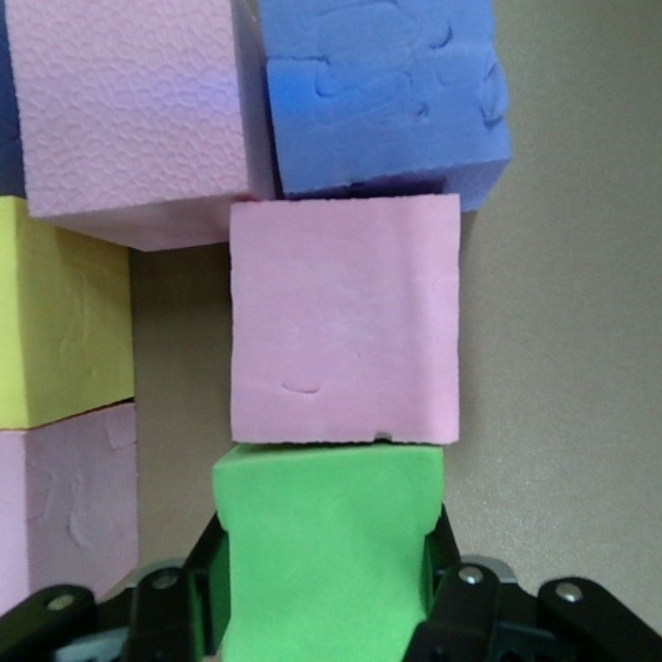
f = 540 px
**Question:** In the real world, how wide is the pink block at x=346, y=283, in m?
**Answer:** 0.058 metres

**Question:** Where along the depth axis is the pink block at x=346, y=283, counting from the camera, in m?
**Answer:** 0.138 metres

